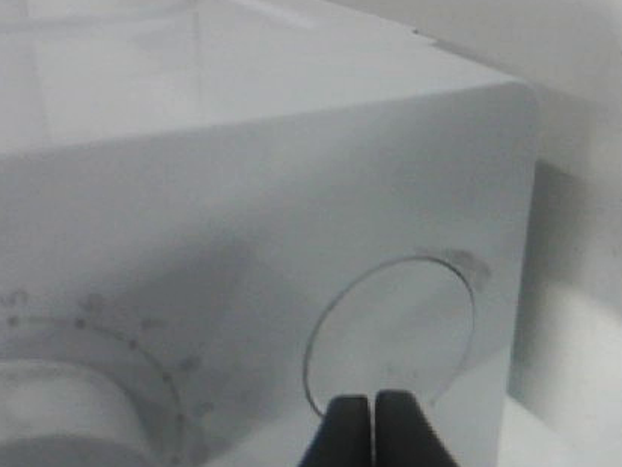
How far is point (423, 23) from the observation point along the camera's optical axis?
0.182 meters

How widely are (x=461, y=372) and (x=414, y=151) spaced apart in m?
0.048

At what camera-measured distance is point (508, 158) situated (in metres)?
0.128

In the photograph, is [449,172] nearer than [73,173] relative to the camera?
No

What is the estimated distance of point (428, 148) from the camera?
12.0 cm

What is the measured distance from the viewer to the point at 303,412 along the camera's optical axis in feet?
0.424

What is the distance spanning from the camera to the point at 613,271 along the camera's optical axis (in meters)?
0.136

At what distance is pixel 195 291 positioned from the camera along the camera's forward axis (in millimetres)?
111

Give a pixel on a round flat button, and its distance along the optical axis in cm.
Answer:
[402,320], 13.0 cm

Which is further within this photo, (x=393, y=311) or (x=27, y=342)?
(x=393, y=311)

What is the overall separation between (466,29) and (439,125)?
0.186ft

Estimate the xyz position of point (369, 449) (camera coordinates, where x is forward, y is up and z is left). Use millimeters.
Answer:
(105, -31, -8)

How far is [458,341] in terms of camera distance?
0.138m

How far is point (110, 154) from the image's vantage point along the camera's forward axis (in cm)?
10.0

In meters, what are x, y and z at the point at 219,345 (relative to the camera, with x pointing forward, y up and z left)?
(0.116, -0.017, 0.014)

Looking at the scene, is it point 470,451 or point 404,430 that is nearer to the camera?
point 404,430

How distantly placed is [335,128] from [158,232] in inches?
1.19

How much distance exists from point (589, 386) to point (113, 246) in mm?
96
